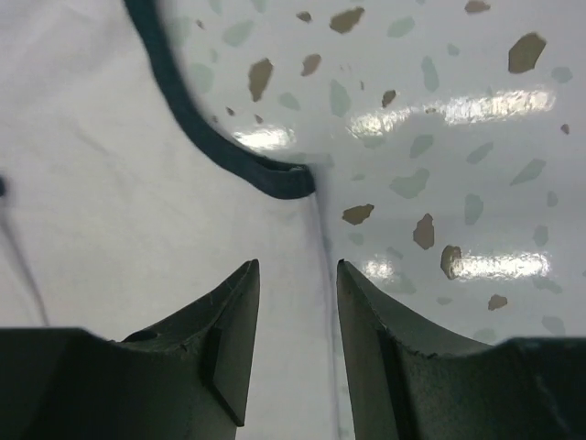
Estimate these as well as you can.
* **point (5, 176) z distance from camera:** 296 mm
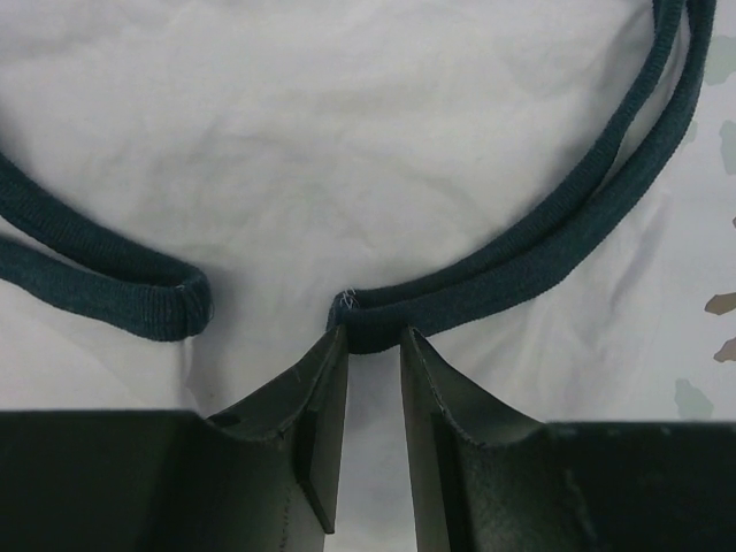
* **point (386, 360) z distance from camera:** 165 mm
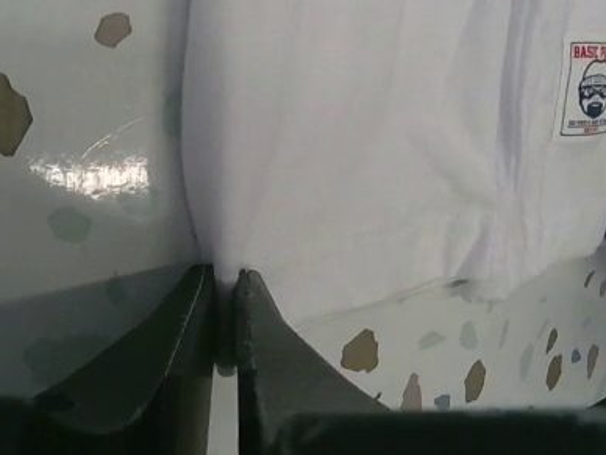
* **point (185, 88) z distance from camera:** 132 mm
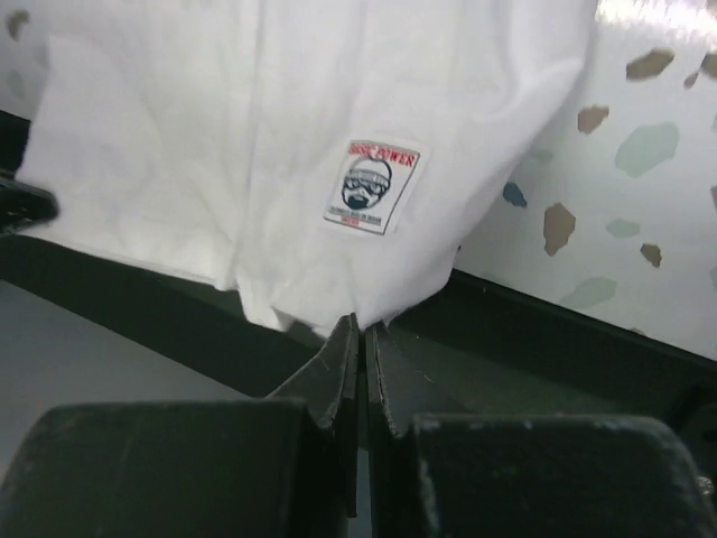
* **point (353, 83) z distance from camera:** 174 mm
